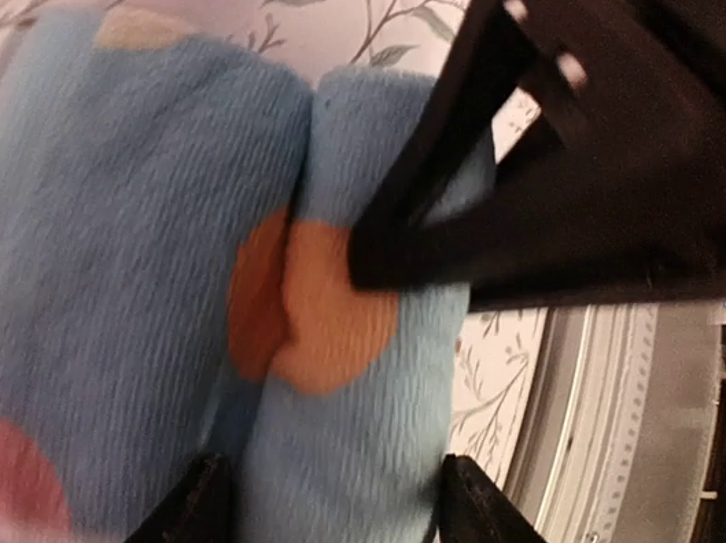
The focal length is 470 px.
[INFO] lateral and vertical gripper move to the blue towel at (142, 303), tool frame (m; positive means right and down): [-0.037, -0.040]
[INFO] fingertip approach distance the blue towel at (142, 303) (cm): 0.8
